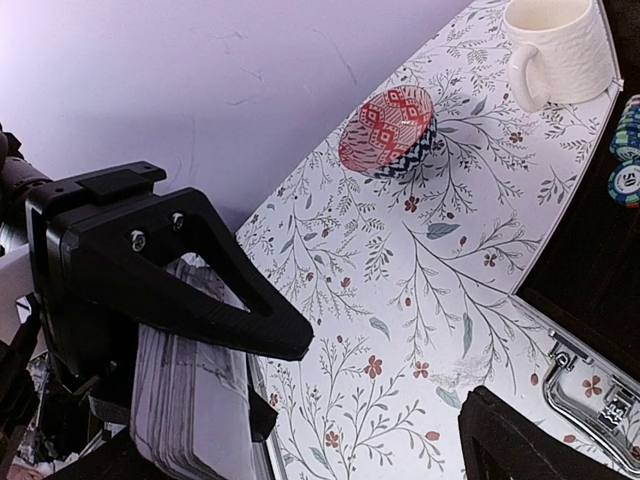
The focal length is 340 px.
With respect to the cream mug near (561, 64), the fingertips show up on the left side of the frame.
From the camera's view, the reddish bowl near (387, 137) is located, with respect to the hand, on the right.
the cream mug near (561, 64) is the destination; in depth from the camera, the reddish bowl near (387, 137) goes closer
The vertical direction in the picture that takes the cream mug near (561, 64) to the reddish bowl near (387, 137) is down.
